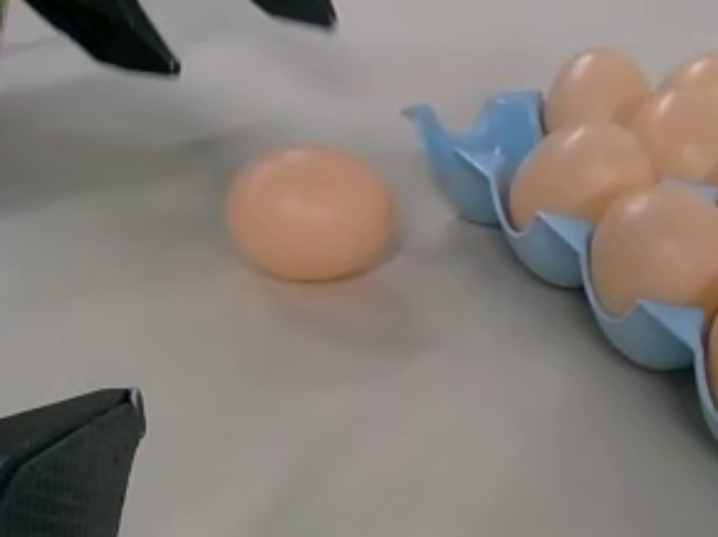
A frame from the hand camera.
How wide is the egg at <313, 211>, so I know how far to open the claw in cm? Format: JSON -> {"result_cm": 5.1}
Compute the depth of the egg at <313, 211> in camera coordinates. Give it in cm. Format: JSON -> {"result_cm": 28.1}
